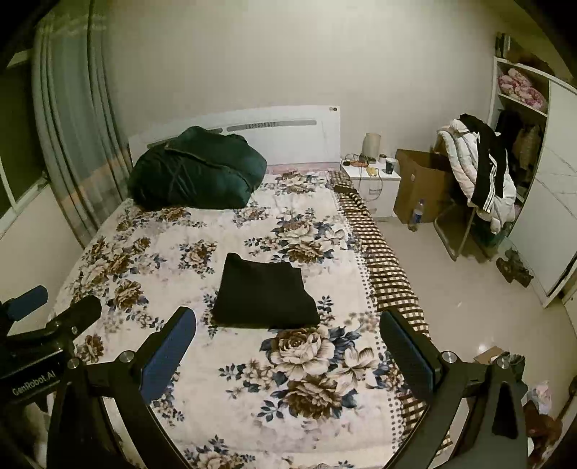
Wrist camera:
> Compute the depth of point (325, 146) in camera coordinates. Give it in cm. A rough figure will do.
163 centimetres
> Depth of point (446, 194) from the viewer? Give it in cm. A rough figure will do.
156 centimetres
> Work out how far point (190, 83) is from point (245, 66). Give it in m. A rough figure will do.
0.45 metres
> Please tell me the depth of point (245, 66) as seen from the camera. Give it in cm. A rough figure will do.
123 centimetres
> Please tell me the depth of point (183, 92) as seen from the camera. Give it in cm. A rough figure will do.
129 centimetres
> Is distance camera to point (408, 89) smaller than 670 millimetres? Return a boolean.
false
